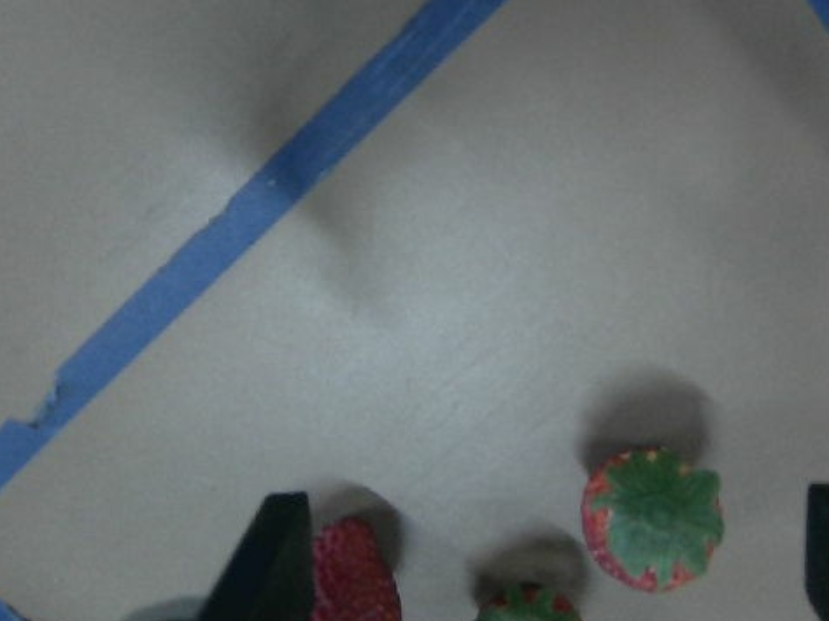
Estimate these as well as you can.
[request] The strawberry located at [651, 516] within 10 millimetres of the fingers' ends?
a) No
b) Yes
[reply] a) No
